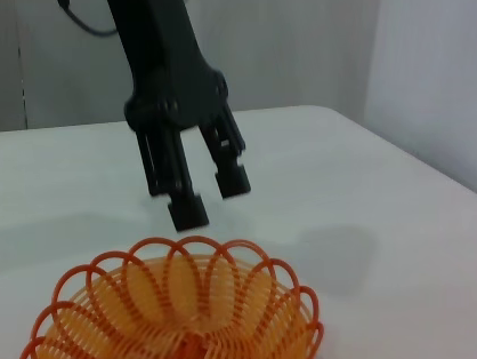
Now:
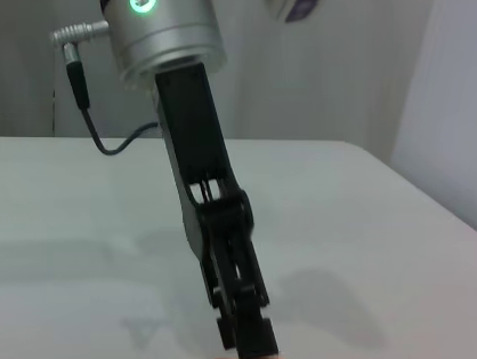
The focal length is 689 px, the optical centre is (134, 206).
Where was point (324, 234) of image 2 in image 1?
[301, 199]
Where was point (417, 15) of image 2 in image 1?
out of view
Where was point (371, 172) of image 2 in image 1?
[343, 133]
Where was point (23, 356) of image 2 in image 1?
[1, 353]
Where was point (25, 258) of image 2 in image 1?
out of view
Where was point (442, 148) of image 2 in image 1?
[411, 101]
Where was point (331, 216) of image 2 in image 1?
[306, 181]
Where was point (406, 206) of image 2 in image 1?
[381, 163]
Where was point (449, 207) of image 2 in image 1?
[424, 160]
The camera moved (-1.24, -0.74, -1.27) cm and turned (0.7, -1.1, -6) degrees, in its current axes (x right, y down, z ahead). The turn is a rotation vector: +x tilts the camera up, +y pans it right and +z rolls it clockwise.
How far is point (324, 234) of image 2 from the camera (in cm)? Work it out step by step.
Same point in image 1: (301, 199)
Lens distortion: small
With the camera's turn undone = (301, 199) rotated by (-0.7, 1.1, 6) degrees = (314, 226)
Disparity in x = 314 − 324 = -10 px
Pixels from centre = 314 − 134 = 180 px
Depth = (focal length × move right − pixels from centre × move ahead) ÷ disparity = (689 × (-1.24) − 180 × (-1.27)) ÷ (-10) = (-854.36 − (-228.6)) ÷ (-10) = -625.76 ÷ (-10) = 62.6 cm
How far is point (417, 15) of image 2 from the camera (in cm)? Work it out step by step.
Same point in image 1: out of view, so can't triangulate
Depth by eye ≈ 79.5 cm
